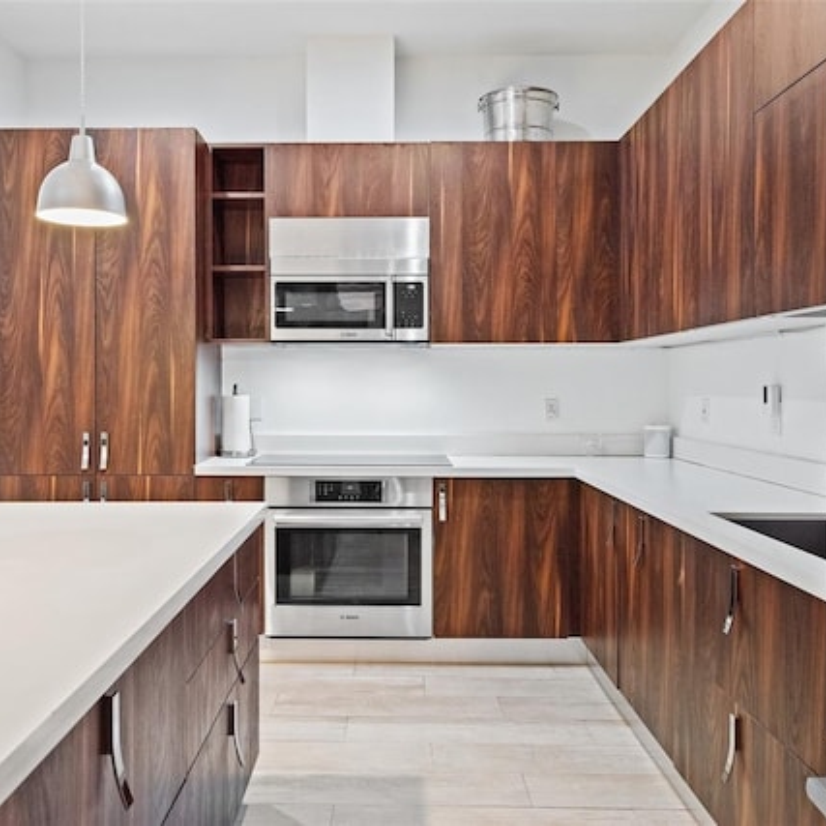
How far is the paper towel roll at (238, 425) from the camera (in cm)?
408.2
